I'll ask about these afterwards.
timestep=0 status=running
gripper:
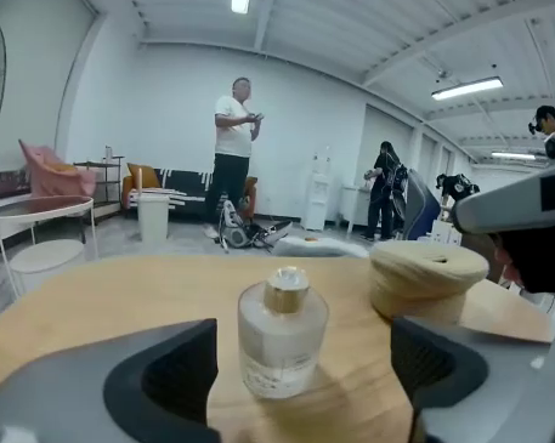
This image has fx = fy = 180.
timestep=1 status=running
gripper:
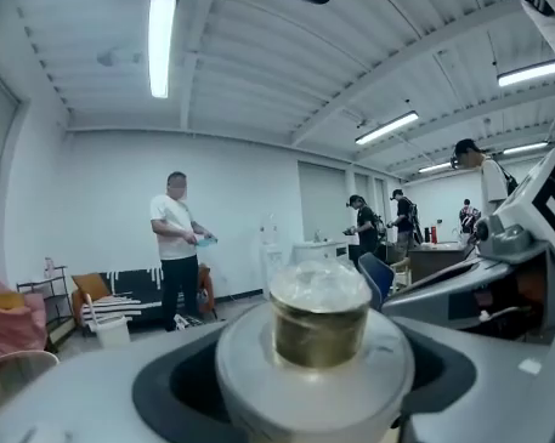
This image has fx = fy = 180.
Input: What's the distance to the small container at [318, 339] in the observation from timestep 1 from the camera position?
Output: 0.06 m
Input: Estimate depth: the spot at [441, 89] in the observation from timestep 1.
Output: 1.73 m
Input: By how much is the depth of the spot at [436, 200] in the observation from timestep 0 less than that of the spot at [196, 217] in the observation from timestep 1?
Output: 1.98 m
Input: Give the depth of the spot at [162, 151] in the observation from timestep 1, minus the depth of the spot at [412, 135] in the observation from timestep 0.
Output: -0.75 m
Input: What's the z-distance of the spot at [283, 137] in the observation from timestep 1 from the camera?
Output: 3.48 m
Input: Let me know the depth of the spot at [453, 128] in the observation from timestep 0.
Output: 3.10 m
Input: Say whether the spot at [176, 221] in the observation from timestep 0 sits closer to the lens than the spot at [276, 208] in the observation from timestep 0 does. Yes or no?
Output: Yes
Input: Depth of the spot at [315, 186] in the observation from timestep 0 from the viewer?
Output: 2.68 m
